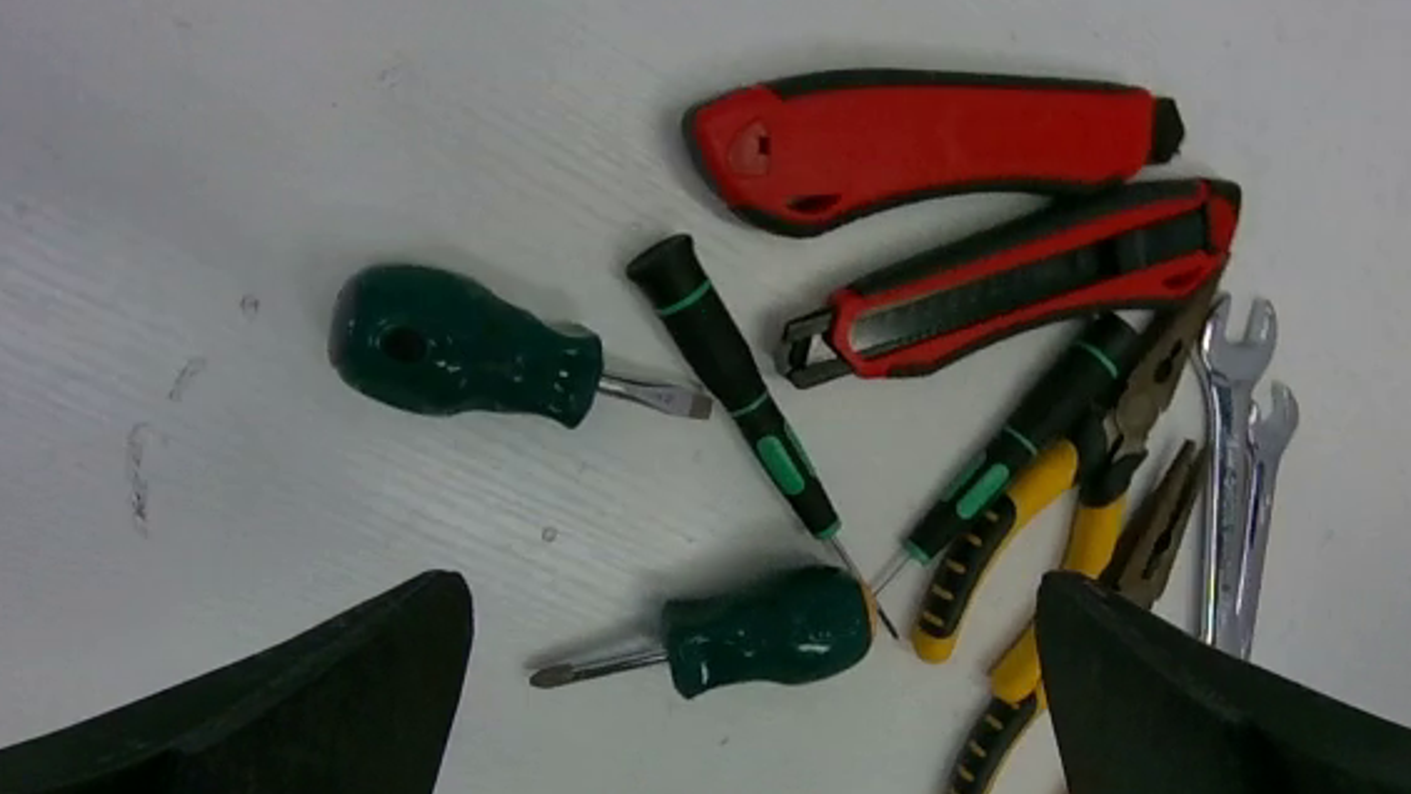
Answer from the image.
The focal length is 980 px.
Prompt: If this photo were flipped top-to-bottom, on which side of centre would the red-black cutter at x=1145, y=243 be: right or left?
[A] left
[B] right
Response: [B]

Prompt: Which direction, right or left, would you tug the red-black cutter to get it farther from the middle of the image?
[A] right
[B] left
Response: [A]

